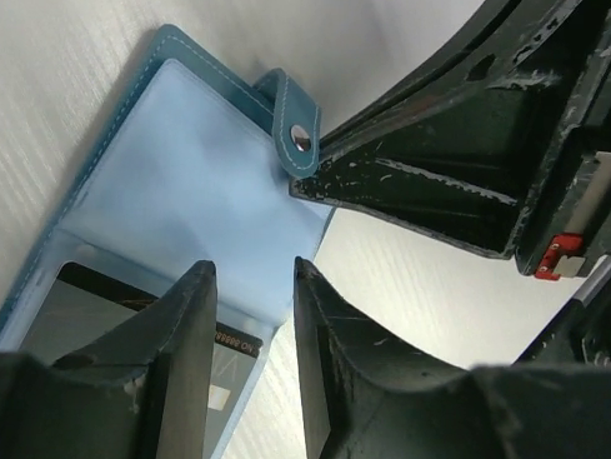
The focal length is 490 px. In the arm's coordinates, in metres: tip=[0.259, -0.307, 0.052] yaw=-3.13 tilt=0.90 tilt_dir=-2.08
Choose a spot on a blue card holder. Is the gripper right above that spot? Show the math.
Blue card holder: pixel (181, 184)
Where the gripper would land: (210, 255)
Error right in the picture: about -0.011 m
Error up in the picture: about 0.026 m
Picture right, in the arm's axes = (cos(yaw), sin(yaw)) = (cos(-3.13), sin(-3.13)) = (-1.000, -0.012)
Picture up, in the arm's axes = (-sin(yaw), cos(yaw)) = (0.012, -1.000)
Move = error right * picture right + error up * picture up = -0.011 * (-1.000, -0.012) + 0.026 * (0.012, -1.000) = (0.011, -0.026) m
Target = tip + move = (0.259, -0.307) + (0.011, -0.026) = (0.270, -0.333) m
Distance to move = sqrt(0.011^2 + (-0.026)^2) = 0.028 m
Lined up (within 0.02 m)? 0.028 >= 0.02, so no
